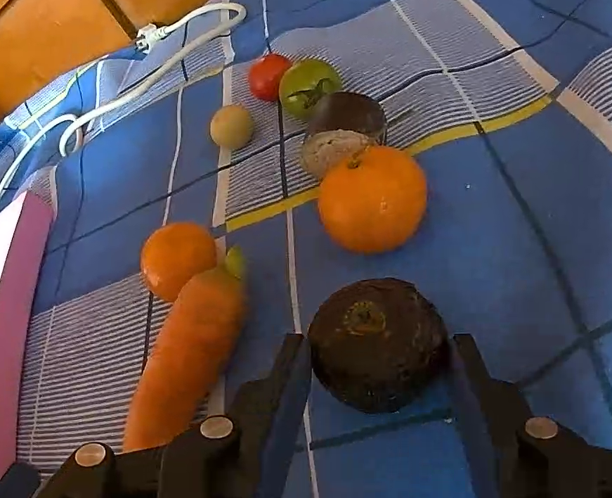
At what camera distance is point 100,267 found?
24.2 cm

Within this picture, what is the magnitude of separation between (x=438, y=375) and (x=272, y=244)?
98 mm

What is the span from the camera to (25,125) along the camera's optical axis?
1.503 feet

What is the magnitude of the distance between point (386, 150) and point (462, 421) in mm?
95

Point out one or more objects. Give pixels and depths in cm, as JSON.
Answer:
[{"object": "dark brown round fruit", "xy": [378, 344], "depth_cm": 11.3}, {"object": "carrot", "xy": [183, 351], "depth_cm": 14.7}, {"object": "larger orange", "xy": [373, 200], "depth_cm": 14.5}, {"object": "small orange", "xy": [178, 259], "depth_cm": 17.2}]

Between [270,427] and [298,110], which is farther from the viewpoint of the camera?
[298,110]

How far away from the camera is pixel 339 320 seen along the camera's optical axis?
0.120 metres

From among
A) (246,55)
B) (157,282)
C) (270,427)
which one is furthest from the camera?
(246,55)

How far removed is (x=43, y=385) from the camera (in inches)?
8.26

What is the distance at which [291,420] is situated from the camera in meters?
0.096

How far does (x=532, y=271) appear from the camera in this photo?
125 millimetres

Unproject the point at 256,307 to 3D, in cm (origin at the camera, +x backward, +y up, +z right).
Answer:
(-17.4, -2.4, -2.0)

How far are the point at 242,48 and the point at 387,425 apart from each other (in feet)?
0.938

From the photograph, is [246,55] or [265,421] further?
[246,55]

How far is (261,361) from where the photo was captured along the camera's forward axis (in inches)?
6.23

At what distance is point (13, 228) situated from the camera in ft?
0.846

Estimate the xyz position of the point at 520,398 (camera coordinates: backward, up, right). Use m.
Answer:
(-0.082, -0.034, 0.046)

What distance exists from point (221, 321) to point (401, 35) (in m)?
0.196
